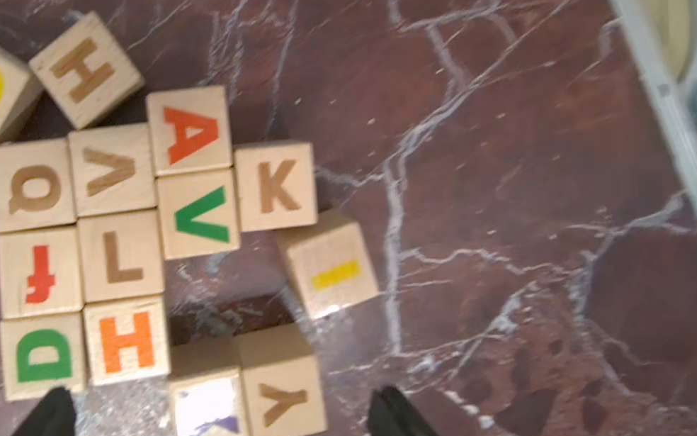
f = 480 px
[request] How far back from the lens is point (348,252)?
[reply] 7.8 inches
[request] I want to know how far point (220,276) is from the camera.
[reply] 8.4 inches
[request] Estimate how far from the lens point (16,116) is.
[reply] 6.1 inches
